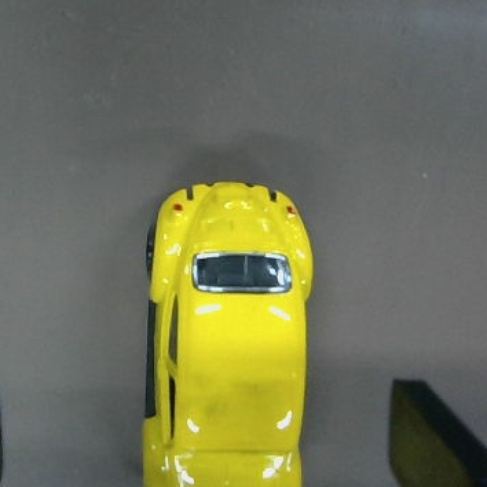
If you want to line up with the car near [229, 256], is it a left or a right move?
right
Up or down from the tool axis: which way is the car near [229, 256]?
up
